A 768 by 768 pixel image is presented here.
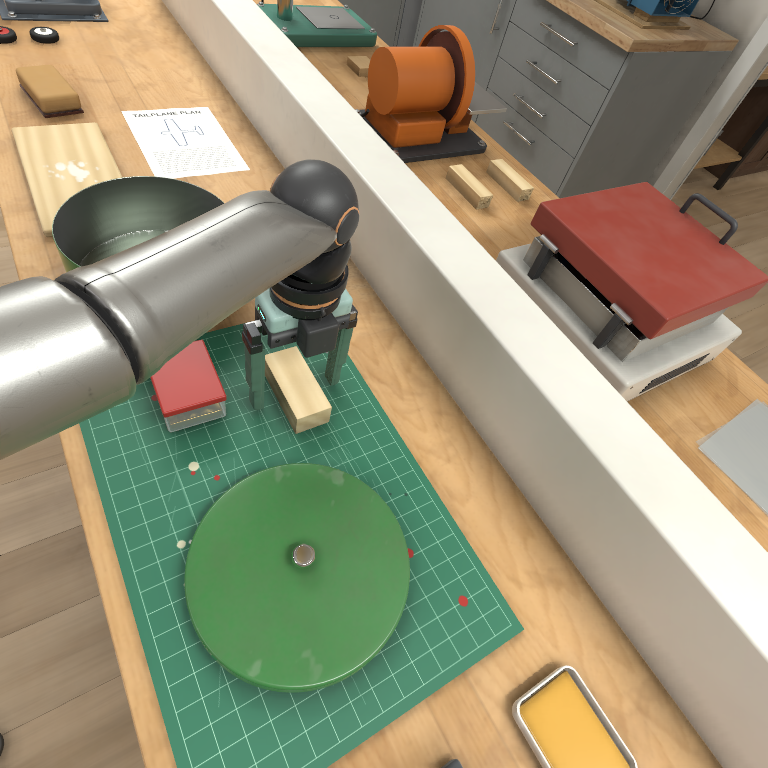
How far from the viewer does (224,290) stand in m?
0.295

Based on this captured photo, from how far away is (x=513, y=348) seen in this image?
516mm

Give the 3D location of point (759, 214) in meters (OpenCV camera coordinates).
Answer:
(2.332, -1.053, 3.149)

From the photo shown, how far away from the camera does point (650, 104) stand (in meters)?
2.088

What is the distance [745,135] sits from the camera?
3.156m

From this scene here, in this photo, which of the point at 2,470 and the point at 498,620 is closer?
the point at 498,620

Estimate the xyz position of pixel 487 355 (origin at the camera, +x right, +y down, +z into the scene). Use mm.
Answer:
(111, -31, 544)

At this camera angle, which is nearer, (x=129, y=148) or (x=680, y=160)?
(x=129, y=148)

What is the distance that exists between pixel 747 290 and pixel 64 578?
1462 mm

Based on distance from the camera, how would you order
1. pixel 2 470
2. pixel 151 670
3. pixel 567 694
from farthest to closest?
pixel 2 470 → pixel 567 694 → pixel 151 670

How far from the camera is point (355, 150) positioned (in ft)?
2.267

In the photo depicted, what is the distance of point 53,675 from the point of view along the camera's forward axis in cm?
109.3

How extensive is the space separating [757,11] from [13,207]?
2.672m

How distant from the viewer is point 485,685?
1.451ft

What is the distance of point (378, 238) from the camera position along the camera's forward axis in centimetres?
66.4

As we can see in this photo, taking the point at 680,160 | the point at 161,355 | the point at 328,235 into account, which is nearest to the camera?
the point at 161,355

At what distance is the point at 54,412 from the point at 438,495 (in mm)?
388

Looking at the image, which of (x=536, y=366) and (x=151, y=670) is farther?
(x=536, y=366)

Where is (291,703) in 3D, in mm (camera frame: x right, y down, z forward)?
(-74, 255, 404)

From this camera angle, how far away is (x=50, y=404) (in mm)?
227

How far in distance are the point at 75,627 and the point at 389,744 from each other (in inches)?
41.90

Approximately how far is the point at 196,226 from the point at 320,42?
3.729ft

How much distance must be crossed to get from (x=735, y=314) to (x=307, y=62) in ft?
7.966
